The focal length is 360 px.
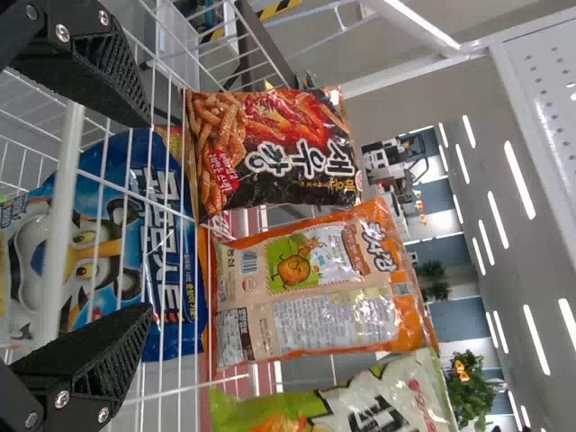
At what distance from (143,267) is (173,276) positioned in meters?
0.034

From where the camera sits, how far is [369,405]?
1.019ft

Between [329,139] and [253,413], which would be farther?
[329,139]

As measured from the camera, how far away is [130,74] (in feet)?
0.461

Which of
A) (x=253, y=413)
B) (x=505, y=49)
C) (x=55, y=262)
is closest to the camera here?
(x=55, y=262)

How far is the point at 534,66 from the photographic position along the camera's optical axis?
1.259 feet

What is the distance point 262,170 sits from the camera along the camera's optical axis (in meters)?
0.373

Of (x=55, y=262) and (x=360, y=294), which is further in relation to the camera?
(x=360, y=294)

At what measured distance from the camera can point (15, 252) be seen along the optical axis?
1.262ft

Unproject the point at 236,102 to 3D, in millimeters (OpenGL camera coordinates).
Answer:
(-63, 127, -401)

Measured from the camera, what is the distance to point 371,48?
71.88 inches

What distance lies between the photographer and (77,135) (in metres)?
0.261

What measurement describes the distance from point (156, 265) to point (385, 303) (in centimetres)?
24.4

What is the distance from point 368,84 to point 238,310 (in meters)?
0.322

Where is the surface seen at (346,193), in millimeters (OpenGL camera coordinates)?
(64, 24, -419)

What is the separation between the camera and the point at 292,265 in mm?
352

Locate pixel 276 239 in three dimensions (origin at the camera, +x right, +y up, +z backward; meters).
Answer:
(-0.016, -0.028, -0.377)

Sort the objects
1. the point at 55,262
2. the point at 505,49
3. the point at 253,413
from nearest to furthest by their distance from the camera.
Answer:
the point at 55,262
the point at 253,413
the point at 505,49

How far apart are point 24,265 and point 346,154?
380 millimetres

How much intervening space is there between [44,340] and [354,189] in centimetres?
32.7

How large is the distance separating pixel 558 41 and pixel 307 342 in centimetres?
41.5

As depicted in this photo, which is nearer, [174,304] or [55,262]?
[55,262]

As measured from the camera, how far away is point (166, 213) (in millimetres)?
399
